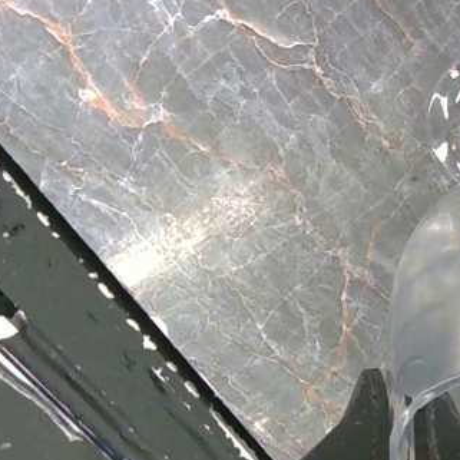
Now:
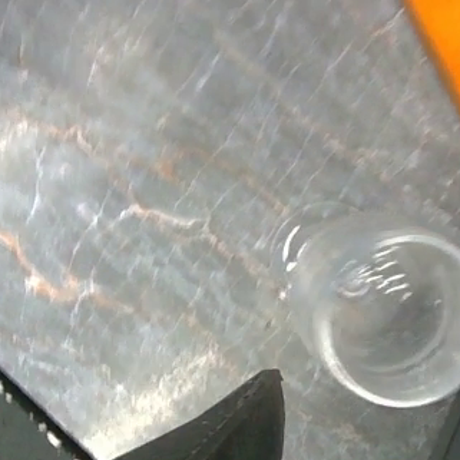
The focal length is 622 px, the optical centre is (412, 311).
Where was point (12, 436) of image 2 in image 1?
[58, 280]
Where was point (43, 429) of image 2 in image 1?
[94, 278]
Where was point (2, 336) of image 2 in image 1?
[49, 159]
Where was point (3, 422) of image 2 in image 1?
[49, 262]
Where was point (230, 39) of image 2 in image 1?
out of view
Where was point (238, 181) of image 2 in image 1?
out of view
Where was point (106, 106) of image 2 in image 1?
out of view
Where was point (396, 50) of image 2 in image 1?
out of view
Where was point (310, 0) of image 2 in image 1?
out of view
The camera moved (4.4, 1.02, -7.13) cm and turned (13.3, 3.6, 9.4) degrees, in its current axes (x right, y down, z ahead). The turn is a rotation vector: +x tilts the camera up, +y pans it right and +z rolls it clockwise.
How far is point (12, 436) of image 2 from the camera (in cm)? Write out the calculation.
In image 1: (58, 280)
Lens distortion: too large to triangulate
Depth by eye ≈ 34.0 cm
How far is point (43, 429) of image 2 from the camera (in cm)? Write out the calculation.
In image 1: (94, 278)
Lens distortion: small
Without the rotation = (94, 278) rotated by (-13.3, -3.6, -9.4) degrees = (45, 484)
Disparity in y = 484 - 429 = 55 px
Pixels from centre = 484 - 311 = 173 px
Depth = (focal length × move down - pixels from centre × move ahead) / disparity = (622 × 1.02 - 173 × (-7.13)) / 55 = (634.44 - (-1233.49)) / 55 = 1867.93 / 55 = 34.0 cm
